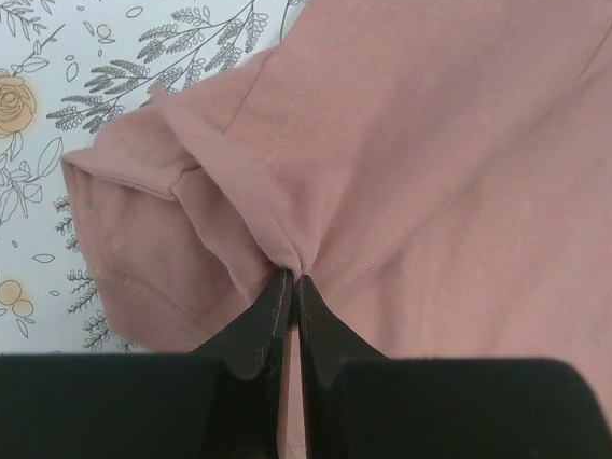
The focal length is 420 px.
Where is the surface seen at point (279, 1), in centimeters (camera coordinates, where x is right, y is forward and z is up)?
(-1.2, 19.3, 10.5)

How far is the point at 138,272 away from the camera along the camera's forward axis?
194 millimetres

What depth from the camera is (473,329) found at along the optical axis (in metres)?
0.212

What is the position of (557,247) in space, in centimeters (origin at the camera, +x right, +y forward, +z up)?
(12.6, 21.3, -0.9)

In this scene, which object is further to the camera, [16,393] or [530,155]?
[530,155]

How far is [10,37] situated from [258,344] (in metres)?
0.195

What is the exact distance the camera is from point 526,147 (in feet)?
0.673

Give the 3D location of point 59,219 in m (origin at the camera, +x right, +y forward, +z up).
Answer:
(-0.117, 0.196, 0.005)

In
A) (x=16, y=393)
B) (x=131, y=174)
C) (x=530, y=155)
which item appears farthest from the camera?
(x=530, y=155)

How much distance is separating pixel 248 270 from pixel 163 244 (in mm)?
48

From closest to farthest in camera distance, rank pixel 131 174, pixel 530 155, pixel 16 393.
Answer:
pixel 16 393 → pixel 131 174 → pixel 530 155

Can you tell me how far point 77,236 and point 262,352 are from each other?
15.6 centimetres

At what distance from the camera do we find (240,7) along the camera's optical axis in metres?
0.192

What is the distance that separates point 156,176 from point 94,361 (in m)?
0.156

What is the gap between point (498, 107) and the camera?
188 millimetres

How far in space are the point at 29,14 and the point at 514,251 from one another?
0.832 feet

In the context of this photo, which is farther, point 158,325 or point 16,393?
point 158,325

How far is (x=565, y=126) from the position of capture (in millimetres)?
207

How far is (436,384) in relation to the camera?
3.3cm

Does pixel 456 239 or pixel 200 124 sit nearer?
pixel 200 124

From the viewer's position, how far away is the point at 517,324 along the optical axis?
214mm

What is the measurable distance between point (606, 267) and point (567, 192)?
4.5 cm

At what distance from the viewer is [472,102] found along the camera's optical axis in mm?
189
